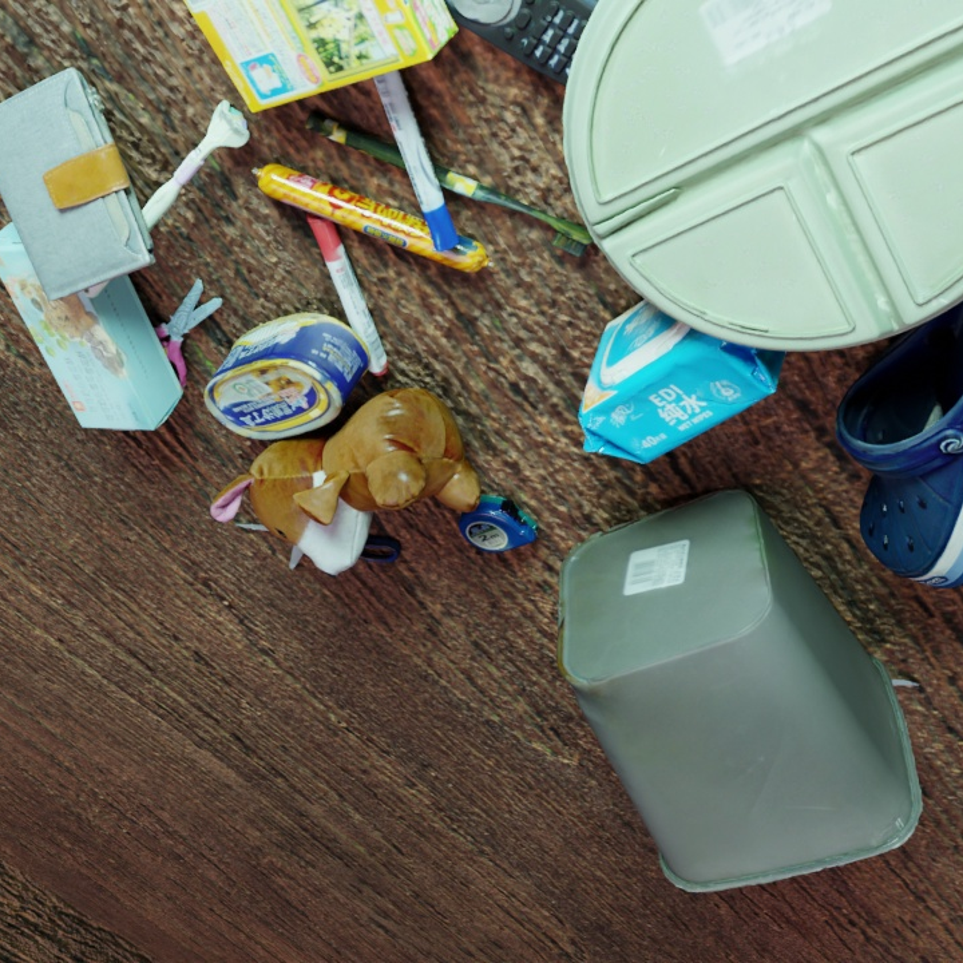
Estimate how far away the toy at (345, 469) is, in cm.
92.8
